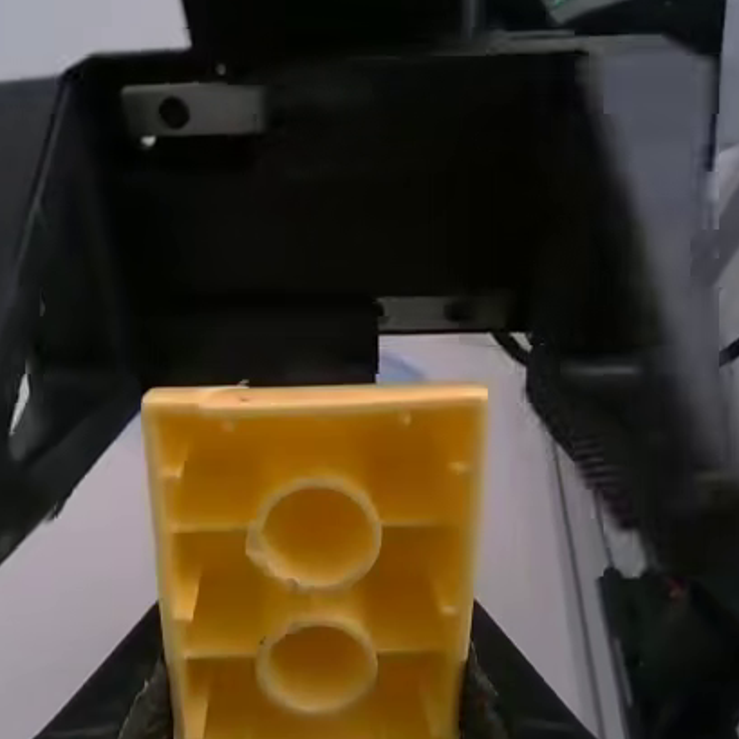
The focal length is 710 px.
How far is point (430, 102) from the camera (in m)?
0.122
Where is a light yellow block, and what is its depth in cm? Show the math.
Position in the image: (315, 510)
Opposite edges: (161, 591), (472, 588)
Size in the image = √((472 - 161)² + (591 - 588)²) = 311 px
True size ≈ 3.4 cm
Distance from the camera = focal length × true size / size in the image = 710 × 3.4 / 311 = 7.8 cm
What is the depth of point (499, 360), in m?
0.938
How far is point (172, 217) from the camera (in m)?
0.137
